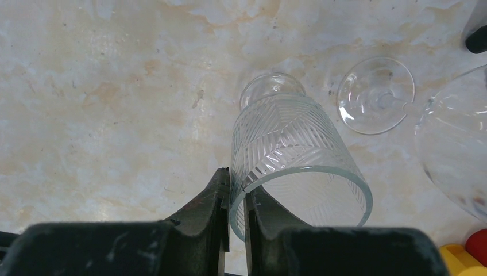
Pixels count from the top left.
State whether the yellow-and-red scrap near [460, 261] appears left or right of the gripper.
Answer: right
